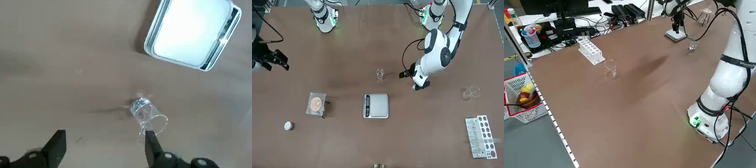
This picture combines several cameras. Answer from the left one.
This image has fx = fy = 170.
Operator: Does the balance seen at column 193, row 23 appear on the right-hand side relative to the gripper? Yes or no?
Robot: Yes
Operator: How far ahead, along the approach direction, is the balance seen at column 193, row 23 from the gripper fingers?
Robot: The balance seen at column 193, row 23 lies ahead of the gripper tips, along the gripper axis, by 6.9 inches.
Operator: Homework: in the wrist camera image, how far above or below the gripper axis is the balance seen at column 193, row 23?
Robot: In the wrist camera image, the vertical offset of the balance seen at column 193, row 23 from the gripper's pointing line is 5.4 inches up.
